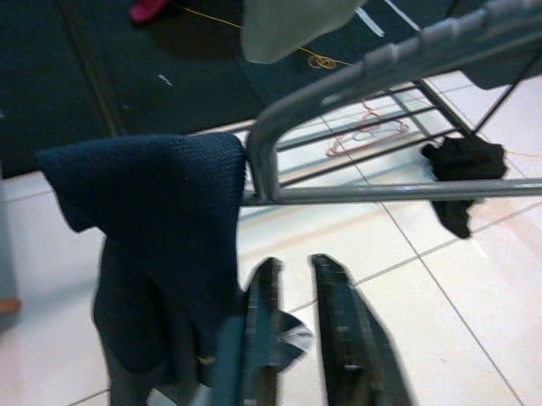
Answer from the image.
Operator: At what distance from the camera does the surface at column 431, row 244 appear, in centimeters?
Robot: 98.9 cm.
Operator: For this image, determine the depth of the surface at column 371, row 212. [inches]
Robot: 39.9 in.
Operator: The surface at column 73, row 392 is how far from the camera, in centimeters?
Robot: 69.5 cm.
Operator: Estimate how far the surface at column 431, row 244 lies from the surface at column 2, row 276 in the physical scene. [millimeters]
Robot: 1094 mm.
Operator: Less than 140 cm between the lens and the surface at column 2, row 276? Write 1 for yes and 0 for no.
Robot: 1
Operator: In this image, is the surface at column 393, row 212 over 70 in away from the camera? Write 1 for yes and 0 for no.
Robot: 0
